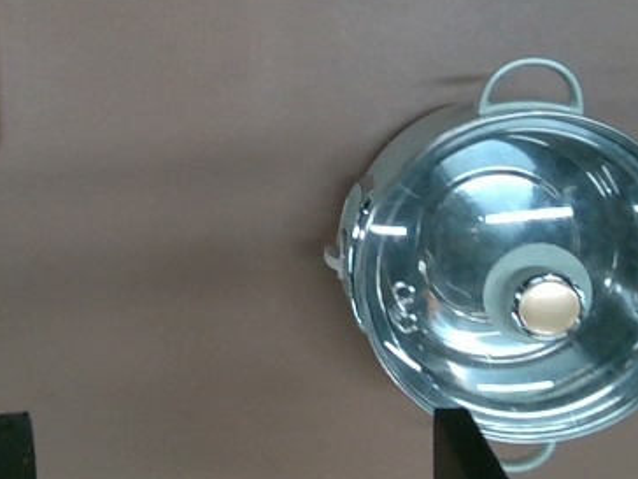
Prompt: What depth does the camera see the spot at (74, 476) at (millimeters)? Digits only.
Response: 693

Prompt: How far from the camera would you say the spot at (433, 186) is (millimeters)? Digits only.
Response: 528

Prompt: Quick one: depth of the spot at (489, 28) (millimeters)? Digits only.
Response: 578

